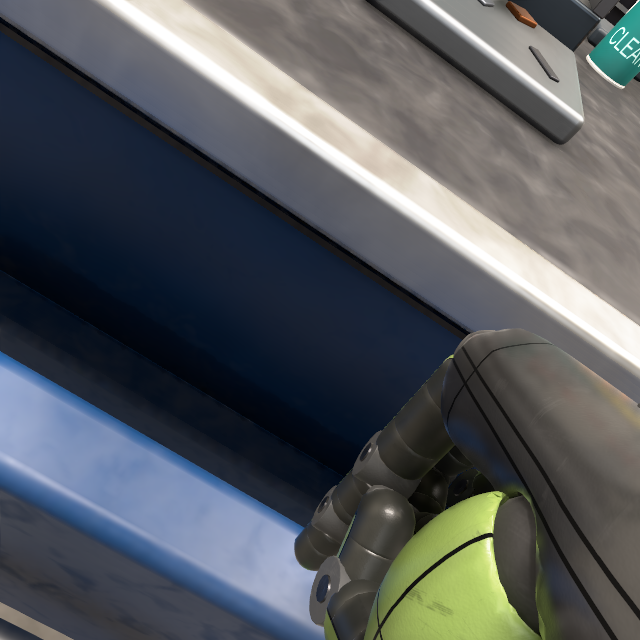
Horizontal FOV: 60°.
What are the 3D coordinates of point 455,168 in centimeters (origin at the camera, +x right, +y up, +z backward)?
(8.6, 9.6, -35.2)

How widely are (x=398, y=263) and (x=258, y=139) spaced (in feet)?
0.341

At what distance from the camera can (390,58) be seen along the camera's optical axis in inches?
16.01

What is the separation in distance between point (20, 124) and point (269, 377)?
14.33 inches

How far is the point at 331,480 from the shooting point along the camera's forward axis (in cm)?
65.5

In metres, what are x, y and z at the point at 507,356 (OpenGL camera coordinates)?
(0.041, -0.008, -0.120)

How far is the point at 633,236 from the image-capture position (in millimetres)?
442

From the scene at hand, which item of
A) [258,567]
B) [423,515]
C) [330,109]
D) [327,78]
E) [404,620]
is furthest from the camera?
[327,78]

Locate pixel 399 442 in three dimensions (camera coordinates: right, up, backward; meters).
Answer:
(0.022, -0.034, -0.152)

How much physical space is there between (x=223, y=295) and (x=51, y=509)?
0.351 metres

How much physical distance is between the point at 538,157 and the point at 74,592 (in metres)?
0.448

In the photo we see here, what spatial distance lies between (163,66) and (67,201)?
339mm

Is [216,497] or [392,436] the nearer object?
[392,436]

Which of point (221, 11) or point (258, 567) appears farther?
point (221, 11)

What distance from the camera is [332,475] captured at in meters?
0.660

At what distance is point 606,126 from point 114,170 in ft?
1.698

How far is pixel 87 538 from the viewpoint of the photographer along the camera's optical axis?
0.270 meters

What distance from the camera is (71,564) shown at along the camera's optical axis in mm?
303

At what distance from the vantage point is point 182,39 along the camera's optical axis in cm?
28.1

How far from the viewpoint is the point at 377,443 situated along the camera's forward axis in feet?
0.522

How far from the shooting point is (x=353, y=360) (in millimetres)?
600

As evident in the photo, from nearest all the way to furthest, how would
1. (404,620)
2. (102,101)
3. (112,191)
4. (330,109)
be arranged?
(404,620) < (330,109) < (102,101) < (112,191)

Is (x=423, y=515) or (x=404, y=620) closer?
(x=404, y=620)
